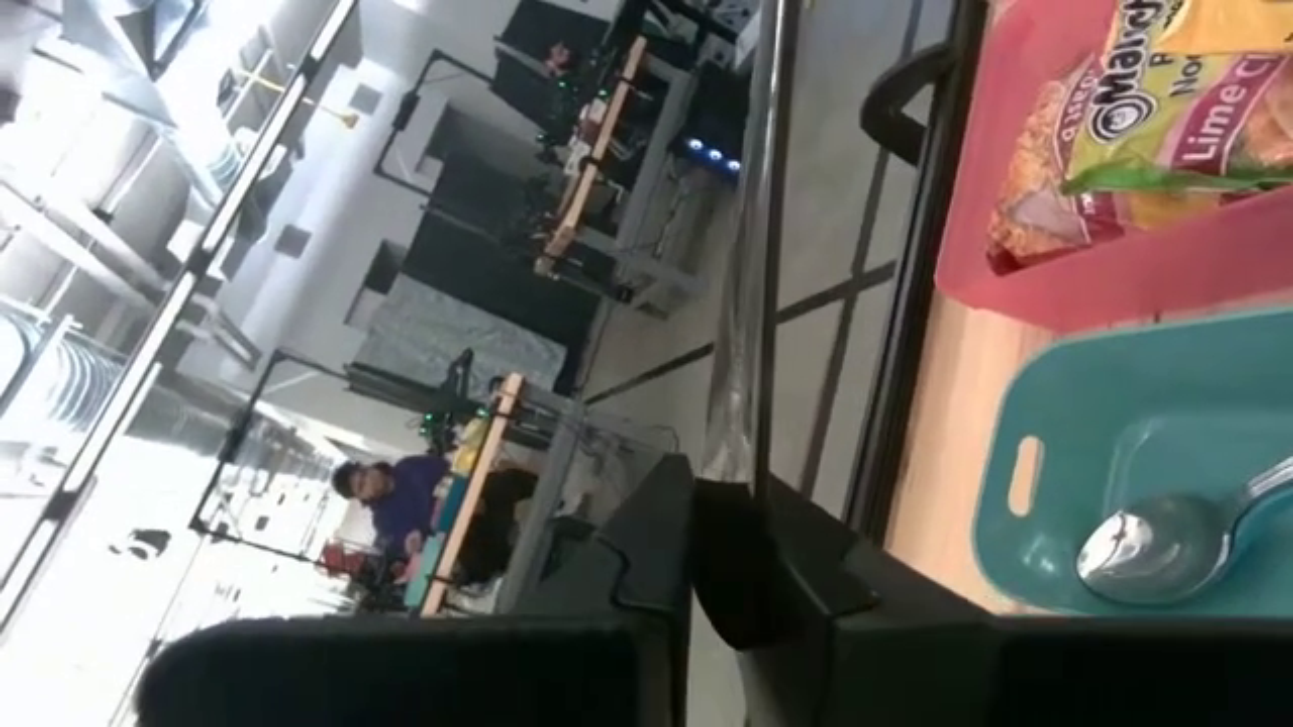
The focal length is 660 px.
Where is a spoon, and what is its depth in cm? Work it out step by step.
Pixel: (1160, 548)
Edges: (1179, 496), (1204, 585)
Span in pixels = √((1204 - 1179)² + (585 - 496)²) = 92 px
Physical span ≈ 3.0 cm
Depth = focal length · physical span / span in pixels = 660 · 3.0 / 92 = 21.5 cm
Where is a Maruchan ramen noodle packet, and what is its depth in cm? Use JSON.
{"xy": [1186, 124], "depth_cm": 24.7}
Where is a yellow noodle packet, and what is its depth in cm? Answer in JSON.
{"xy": [1192, 29], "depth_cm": 22.2}
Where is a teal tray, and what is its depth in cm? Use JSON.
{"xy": [1152, 406], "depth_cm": 26.0}
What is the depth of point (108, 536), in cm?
319.6
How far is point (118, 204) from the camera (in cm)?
310.5
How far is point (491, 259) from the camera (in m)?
3.939
